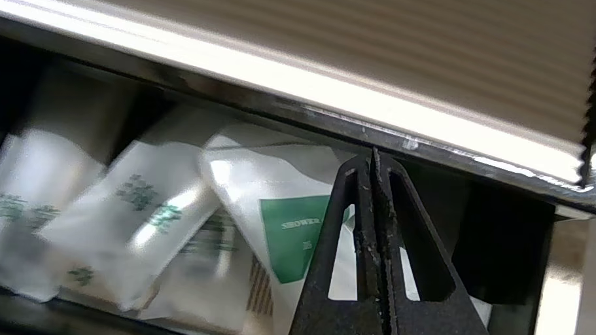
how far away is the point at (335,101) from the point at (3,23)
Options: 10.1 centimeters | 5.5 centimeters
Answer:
10.1 centimeters
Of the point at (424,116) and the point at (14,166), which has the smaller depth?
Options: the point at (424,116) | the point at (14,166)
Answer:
the point at (424,116)
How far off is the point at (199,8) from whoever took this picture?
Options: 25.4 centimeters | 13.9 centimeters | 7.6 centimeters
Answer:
13.9 centimeters
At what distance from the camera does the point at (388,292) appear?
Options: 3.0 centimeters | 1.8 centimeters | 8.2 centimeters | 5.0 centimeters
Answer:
8.2 centimeters
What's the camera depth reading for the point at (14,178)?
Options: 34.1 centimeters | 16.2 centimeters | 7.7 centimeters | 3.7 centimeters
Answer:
16.2 centimeters
